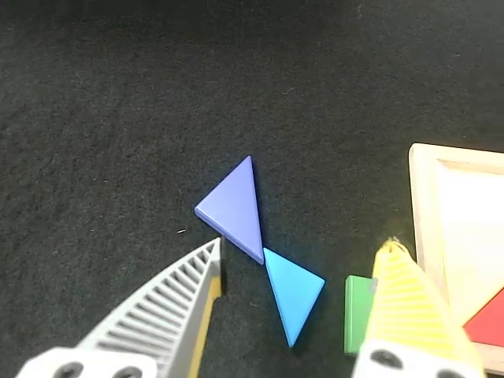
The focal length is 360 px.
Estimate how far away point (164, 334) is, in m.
0.088
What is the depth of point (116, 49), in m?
0.276
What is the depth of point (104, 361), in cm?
7.5
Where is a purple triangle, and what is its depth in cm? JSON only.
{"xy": [234, 209], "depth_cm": 19.6}
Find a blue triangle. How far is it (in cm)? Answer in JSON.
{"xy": [293, 293], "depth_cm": 17.2}
